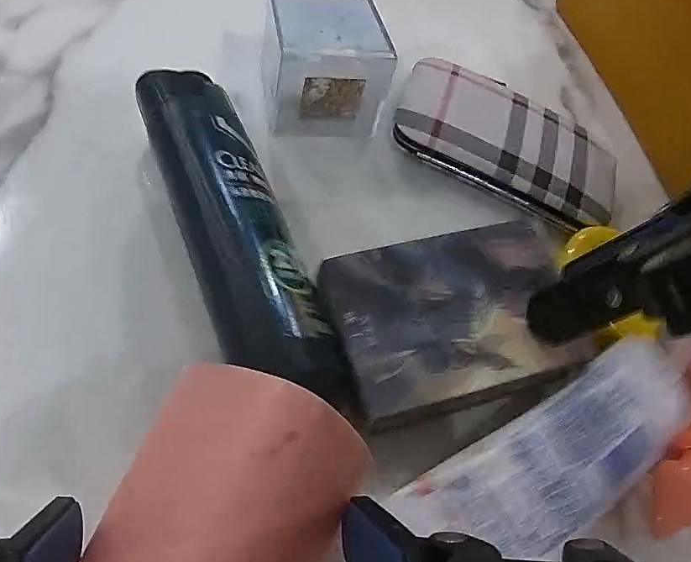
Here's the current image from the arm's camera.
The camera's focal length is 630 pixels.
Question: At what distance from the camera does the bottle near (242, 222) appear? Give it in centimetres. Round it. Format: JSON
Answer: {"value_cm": 20}

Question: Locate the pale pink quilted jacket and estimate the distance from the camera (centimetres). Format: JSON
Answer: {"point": null, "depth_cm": null}

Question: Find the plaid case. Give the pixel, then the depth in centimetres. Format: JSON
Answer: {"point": [510, 146], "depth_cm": 26}

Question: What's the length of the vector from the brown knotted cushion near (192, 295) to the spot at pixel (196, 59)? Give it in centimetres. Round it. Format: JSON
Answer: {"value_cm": null}

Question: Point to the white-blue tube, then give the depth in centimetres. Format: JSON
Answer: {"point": [552, 457], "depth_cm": 18}

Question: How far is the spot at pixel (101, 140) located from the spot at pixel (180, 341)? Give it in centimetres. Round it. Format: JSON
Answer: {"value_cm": 10}

